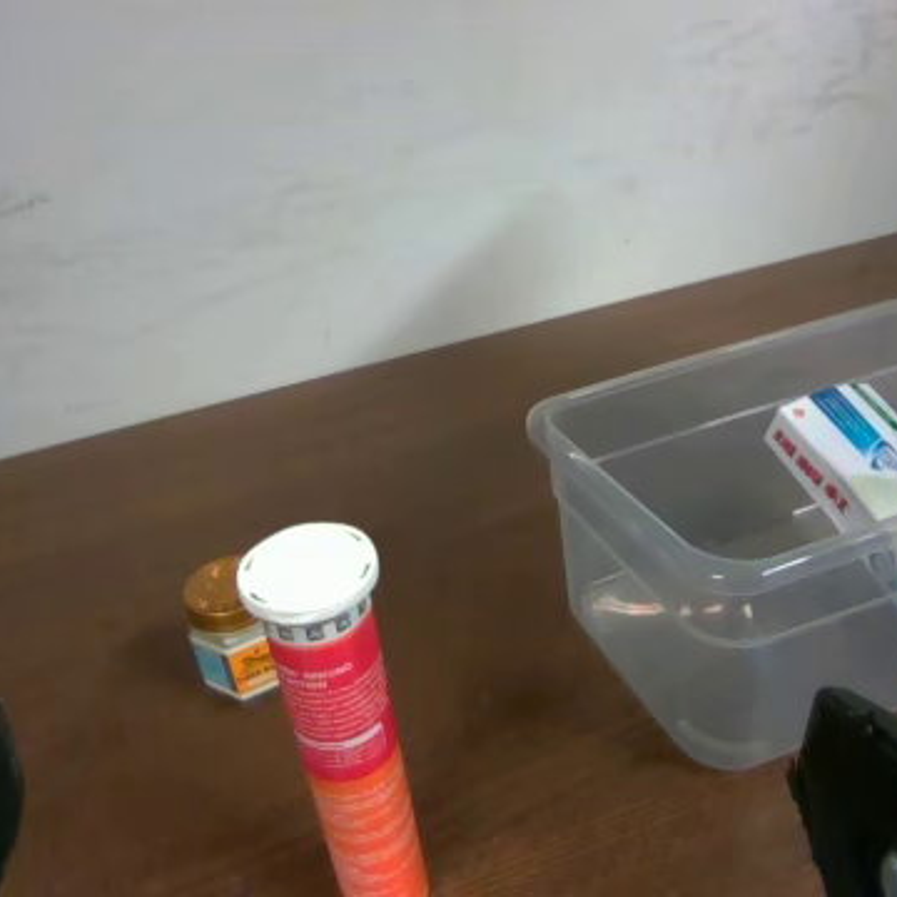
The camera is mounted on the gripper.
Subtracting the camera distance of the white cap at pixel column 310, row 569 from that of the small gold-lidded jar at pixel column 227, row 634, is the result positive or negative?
positive
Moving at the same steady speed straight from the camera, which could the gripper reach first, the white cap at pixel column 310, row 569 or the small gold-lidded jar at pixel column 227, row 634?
the white cap
